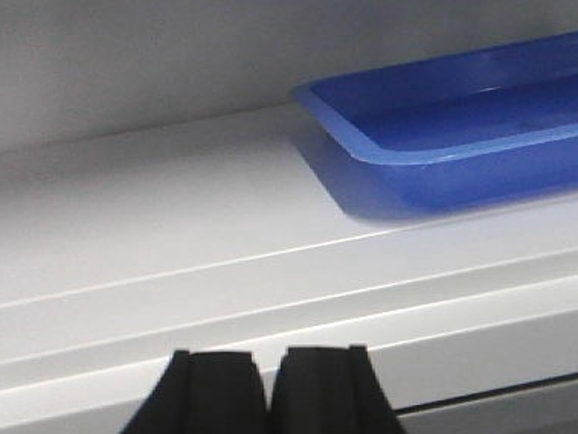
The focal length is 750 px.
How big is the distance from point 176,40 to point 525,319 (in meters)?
0.453

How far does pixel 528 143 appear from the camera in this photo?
306 millimetres

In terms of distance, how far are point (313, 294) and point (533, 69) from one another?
354mm

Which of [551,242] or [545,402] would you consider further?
[551,242]

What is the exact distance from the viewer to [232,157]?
1.619 ft

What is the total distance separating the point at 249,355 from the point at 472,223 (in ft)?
0.683

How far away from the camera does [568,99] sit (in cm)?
49.1

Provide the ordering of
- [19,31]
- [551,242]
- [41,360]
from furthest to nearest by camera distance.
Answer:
[19,31] > [551,242] > [41,360]

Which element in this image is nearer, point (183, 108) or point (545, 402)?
point (545, 402)

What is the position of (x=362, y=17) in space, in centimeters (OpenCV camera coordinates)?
(6.3, -17.1, 64.6)

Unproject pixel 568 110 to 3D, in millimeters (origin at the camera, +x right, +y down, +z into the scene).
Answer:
(169, -65, 464)

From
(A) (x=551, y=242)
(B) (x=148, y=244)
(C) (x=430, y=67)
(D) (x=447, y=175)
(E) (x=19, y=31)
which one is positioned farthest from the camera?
(E) (x=19, y=31)

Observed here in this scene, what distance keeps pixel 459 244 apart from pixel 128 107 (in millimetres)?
410

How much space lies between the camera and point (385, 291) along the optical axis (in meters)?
0.265

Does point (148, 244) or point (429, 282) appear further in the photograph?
point (148, 244)

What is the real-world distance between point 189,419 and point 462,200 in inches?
9.87

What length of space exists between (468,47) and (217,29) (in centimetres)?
22.2

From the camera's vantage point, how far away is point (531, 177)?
1.058 feet

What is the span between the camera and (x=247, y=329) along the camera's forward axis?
0.261 m

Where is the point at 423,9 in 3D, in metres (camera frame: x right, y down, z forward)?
(0.115, -0.179, 0.653)

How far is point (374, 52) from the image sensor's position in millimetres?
656

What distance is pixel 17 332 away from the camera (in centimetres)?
28.0

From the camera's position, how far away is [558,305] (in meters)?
0.253
